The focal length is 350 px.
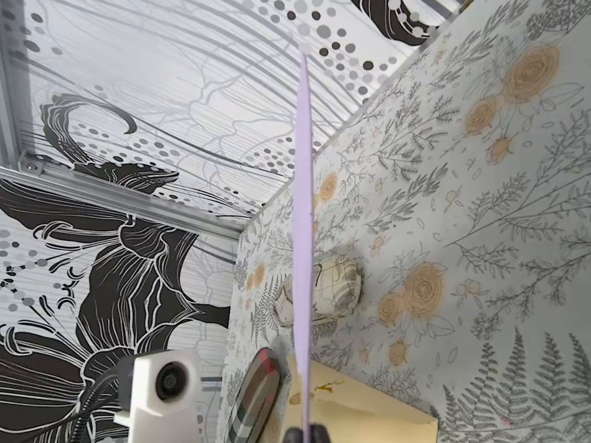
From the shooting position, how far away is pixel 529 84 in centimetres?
26.0

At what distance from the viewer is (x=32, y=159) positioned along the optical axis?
646 mm

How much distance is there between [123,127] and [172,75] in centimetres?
14.7

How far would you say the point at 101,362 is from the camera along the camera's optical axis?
23.97 inches

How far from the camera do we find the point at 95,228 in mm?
686

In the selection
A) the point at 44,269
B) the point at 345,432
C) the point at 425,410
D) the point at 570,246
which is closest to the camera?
the point at 570,246

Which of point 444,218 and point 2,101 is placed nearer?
point 444,218

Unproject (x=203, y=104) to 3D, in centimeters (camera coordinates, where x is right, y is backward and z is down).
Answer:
(-13.2, -52.5, -15.5)

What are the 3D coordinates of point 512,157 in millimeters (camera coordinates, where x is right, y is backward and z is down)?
(158, -255, -42)

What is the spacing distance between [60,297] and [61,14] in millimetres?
417

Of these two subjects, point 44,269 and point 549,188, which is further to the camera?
point 44,269

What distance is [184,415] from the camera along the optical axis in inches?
8.31

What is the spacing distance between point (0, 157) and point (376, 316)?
0.64 m

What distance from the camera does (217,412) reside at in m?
0.67

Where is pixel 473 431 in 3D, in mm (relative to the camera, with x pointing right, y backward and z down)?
(119, -223, 130)

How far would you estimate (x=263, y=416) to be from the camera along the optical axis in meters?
0.45

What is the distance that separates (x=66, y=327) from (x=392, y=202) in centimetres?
57.6

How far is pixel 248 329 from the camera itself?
592 millimetres

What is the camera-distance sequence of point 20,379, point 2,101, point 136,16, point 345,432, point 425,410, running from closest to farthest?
point 425,410, point 345,432, point 136,16, point 2,101, point 20,379

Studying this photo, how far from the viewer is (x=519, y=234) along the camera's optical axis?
9.24 inches

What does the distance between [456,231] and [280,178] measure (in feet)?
1.36

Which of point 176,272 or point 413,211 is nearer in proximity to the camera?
point 413,211

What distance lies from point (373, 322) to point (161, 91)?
16.01 inches
